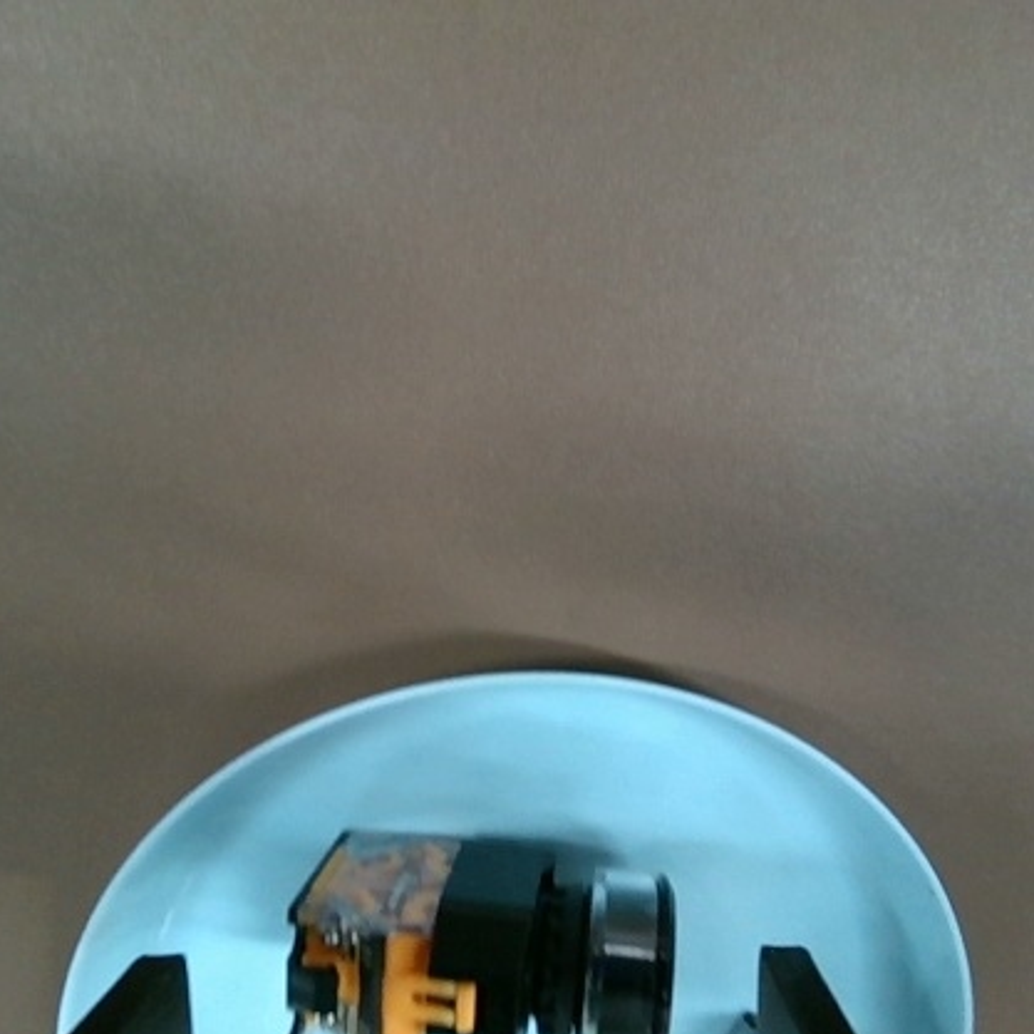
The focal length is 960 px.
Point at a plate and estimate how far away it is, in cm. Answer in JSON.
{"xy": [663, 779], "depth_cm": 18.7}
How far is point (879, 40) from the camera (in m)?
0.151
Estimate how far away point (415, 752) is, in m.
0.186
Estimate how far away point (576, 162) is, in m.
0.154
